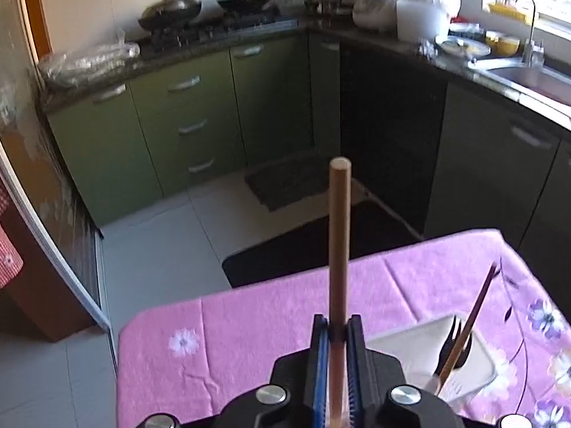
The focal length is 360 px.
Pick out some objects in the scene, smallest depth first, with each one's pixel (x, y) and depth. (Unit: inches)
- black floor mat: [305, 247], 60.2 in
- black floor mat: [276, 186], 72.0 in

